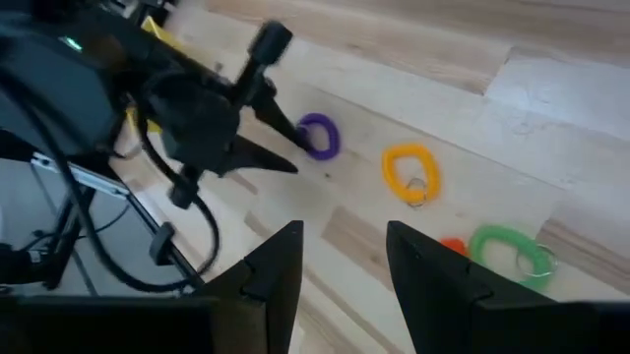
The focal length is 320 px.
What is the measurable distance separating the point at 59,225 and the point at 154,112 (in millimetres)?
578

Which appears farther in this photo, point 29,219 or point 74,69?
point 29,219

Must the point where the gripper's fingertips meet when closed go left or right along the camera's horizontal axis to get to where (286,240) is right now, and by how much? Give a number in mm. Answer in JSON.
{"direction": "left", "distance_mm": 18}

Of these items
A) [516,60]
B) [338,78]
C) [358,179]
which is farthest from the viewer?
[338,78]

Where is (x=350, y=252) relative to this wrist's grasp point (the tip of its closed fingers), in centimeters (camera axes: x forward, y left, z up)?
(18.9, -2.3, -5.0)

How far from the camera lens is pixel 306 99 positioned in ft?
1.17

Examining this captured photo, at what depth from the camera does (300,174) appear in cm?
34.5

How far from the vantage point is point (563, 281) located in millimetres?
209

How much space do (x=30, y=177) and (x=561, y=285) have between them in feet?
14.14

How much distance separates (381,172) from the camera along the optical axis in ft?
0.96

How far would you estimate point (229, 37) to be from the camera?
17.82 inches

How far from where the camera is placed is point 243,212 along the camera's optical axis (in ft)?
1.26

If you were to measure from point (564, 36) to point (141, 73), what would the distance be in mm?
307

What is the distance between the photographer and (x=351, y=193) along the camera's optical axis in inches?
12.08

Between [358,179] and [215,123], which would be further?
[358,179]

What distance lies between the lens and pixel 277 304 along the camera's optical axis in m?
0.07

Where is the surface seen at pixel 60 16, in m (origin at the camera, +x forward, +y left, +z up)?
(0.193, 0.155, 0.099)

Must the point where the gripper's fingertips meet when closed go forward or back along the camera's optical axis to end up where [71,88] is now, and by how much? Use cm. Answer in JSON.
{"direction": "forward", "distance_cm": 5.9}

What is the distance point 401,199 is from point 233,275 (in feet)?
0.76

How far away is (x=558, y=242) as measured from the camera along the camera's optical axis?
0.21 m

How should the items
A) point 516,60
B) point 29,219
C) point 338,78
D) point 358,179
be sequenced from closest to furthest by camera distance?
point 516,60 → point 358,179 → point 338,78 → point 29,219

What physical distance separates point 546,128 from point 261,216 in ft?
0.92

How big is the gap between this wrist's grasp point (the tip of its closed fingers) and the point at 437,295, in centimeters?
4.3

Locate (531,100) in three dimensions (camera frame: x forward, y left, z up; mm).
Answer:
(235, -160, 58)

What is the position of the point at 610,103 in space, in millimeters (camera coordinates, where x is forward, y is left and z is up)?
(210, -195, 50)

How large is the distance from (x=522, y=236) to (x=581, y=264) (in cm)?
3.5

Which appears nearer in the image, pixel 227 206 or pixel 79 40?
pixel 79 40
